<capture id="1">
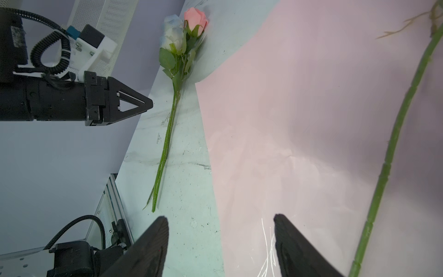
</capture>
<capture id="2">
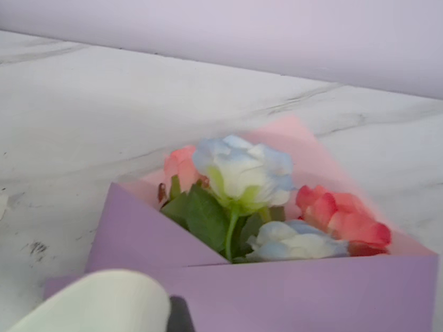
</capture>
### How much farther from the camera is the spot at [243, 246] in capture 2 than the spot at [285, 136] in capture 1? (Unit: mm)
123 mm

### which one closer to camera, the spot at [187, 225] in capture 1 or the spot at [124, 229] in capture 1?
the spot at [187, 225] in capture 1

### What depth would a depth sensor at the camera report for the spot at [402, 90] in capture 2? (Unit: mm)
506 mm

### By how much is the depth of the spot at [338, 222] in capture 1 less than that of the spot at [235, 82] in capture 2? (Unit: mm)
338 mm

